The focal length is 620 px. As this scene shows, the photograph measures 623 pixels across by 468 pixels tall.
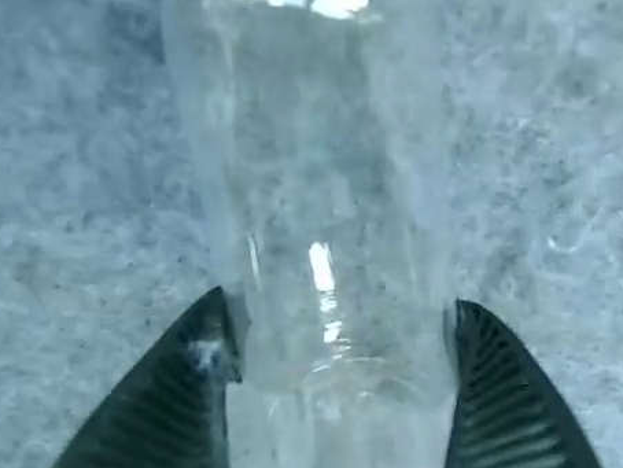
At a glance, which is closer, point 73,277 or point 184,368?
point 184,368

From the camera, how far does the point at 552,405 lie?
0.295 ft

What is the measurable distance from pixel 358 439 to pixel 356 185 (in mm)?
59

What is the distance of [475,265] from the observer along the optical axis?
131 millimetres

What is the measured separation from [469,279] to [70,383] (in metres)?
0.094

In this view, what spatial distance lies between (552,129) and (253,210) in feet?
0.201

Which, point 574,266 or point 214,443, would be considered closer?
point 214,443

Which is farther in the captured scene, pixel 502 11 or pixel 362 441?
pixel 362 441

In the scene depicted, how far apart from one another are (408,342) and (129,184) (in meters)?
0.066

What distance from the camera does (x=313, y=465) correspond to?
0.146 metres

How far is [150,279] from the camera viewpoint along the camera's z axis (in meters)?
0.138

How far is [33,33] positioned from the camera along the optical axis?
118mm

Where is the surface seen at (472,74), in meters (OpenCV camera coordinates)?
(0.031, -0.030, 0.114)

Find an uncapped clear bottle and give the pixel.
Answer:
(313,142)

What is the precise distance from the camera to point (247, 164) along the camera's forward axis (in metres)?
0.123

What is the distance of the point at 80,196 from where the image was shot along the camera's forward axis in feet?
0.429

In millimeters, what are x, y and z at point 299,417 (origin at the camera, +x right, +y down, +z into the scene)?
(-2, 41, 140)

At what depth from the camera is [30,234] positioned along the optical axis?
135mm
